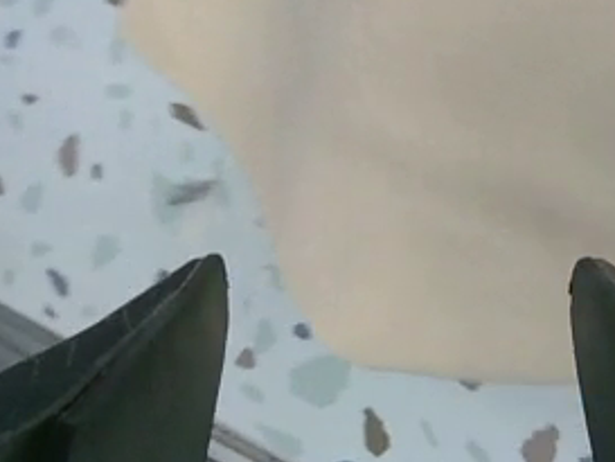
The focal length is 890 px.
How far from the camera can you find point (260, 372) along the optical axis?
1.213ft

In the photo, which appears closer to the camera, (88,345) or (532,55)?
(88,345)

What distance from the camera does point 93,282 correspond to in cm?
41.5

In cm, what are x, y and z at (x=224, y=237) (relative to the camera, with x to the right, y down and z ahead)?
(-3.3, 0.2, 36.4)

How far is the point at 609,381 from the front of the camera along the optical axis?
0.126m

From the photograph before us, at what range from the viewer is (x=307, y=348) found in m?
0.353

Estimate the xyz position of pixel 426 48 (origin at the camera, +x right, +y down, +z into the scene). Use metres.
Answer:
(0.029, -0.044, 0.209)

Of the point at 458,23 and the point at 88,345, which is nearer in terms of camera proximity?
the point at 88,345

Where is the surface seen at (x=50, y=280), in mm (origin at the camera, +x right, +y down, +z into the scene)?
(-119, 22, 432)

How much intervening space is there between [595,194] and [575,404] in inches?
4.77

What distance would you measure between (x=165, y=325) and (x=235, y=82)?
0.234 metres

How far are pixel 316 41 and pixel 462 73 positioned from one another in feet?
0.143

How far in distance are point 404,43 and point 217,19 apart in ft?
0.477

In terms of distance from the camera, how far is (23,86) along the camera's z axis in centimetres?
41.3

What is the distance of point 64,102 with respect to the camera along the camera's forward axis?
40.0 cm

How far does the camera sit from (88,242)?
41.1cm

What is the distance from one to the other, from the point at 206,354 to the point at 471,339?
0.315 ft

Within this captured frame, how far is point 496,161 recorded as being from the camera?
20.4 cm

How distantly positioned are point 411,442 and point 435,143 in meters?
0.158

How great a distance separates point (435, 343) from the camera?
0.750 ft
